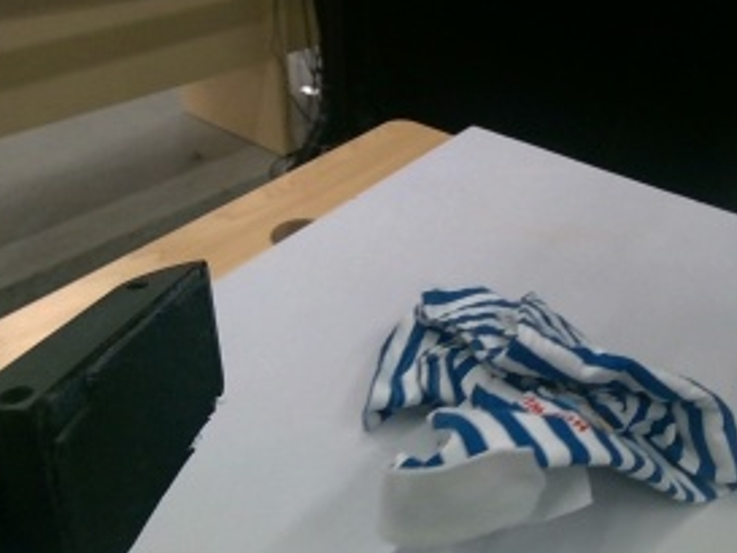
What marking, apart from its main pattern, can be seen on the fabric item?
The fabric bears a small area of red lettering.
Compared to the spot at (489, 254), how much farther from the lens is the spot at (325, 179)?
Around 13.4 cm.
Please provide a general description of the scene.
A blue and white striped piece of fabric lies on a white surface, which rests on a light wooden table. A dark, block-shaped object is visible at the left edge, and the background contains pale furniture, some cables and a large black area.
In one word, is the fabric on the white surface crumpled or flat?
Crumpled
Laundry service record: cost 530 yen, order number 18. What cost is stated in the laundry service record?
530 yen
